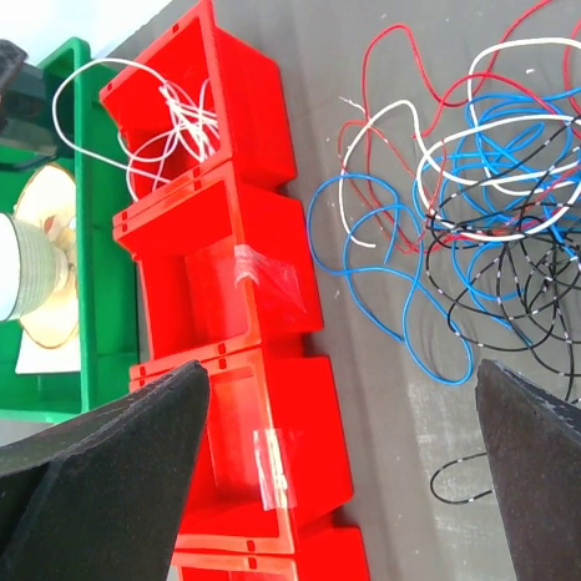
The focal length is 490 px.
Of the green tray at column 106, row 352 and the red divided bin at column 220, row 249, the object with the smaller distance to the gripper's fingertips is the red divided bin.
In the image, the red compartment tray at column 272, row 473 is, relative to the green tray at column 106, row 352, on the right.
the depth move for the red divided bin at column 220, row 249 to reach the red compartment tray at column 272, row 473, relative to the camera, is closer
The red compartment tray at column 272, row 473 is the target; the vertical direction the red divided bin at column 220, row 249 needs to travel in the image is down.
